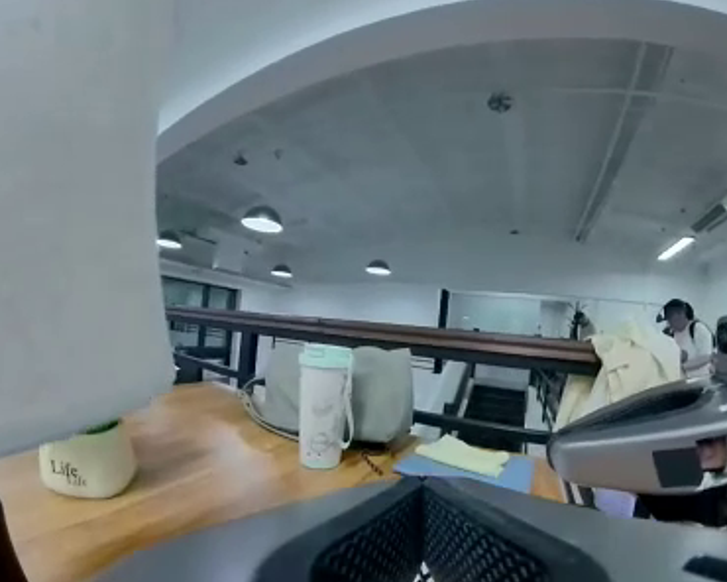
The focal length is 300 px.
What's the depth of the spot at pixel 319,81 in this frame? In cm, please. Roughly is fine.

Maybe 132 cm.

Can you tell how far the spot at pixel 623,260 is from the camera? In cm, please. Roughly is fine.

Close to 383 cm.

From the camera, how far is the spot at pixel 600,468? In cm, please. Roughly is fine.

It's about 9 cm away.

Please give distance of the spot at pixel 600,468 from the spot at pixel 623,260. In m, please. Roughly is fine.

Around 5.68 m.

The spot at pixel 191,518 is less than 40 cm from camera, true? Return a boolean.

True

